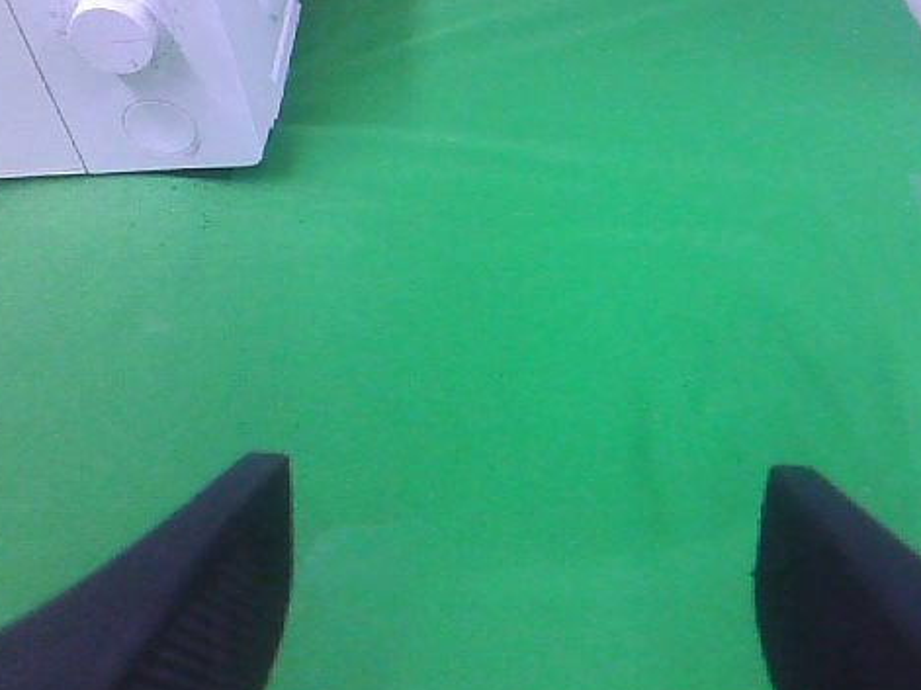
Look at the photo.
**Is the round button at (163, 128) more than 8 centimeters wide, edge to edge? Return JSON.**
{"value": false}

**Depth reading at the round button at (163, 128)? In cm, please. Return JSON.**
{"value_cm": 49.8}

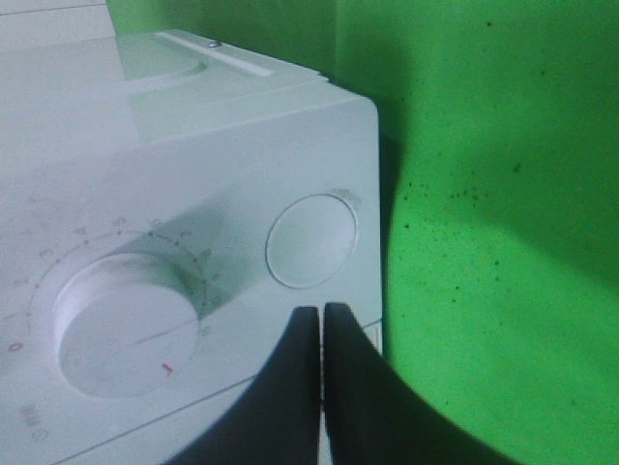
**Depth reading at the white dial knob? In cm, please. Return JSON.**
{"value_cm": 12.8}

